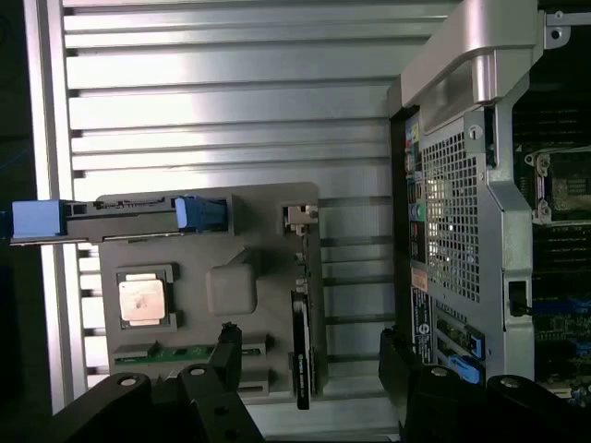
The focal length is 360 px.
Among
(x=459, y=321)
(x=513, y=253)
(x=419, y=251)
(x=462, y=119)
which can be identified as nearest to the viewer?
(x=513, y=253)

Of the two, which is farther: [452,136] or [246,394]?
[246,394]

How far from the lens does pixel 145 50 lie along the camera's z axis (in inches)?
14.14

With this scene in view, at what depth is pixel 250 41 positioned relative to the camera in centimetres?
36.0

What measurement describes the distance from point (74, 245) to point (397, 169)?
0.328 meters

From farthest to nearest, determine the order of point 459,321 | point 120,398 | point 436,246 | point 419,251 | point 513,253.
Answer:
1. point 419,251
2. point 436,246
3. point 459,321
4. point 513,253
5. point 120,398

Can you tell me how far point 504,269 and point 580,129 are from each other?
0.245 m

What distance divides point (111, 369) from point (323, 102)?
0.336m

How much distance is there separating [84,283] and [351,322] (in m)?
0.273

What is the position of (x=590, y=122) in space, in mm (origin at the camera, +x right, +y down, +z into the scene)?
(284, -100, 346)

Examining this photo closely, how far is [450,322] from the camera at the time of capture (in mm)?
293

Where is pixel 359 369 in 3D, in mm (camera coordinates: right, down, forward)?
(67, 148, 372)

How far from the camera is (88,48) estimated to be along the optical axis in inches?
14.16

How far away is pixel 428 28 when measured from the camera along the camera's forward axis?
360 mm

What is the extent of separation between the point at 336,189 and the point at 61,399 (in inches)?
13.82

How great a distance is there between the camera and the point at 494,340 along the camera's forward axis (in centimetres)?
21.2

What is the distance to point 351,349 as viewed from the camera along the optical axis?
37.1cm

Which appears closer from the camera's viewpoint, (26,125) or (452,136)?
(452,136)

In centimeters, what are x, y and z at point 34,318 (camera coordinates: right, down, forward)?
(-86.3, 30.9, 119.2)

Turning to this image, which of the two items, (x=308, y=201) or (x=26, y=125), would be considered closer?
(x=308, y=201)

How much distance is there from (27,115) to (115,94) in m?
1.070

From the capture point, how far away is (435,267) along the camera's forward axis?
296 millimetres

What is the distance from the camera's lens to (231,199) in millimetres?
320
